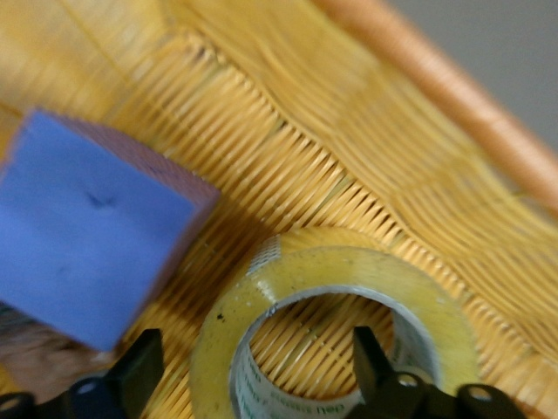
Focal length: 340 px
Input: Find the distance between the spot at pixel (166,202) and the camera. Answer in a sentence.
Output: The camera sees the spot at pixel (166,202) at a depth of 117 mm.
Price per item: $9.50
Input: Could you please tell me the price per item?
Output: $9.50
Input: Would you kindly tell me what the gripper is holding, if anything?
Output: It doesn't appear to be holding anything, as its jaws are open around one side of the tape roll.
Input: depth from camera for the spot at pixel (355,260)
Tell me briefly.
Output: The spot at pixel (355,260) sits 120 mm from the camera.
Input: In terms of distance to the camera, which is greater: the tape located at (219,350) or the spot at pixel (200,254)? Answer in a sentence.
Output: Of the pair the tape located at (219,350) and the spot at pixel (200,254), the one farther out is the spot at pixel (200,254).
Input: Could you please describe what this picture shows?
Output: A block with a blue face and a roll of clear, yellowish tape rest on a yellow woven surface, with two black gripper fingers at the bottom edge.
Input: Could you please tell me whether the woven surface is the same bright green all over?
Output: The woven surface is actually yellow, not bright green.
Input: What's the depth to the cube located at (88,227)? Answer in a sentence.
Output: Relative to the camera, the cube located at (88,227) sits at a depth of 114 mm.
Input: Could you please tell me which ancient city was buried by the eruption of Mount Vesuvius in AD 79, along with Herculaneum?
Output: Pompeii
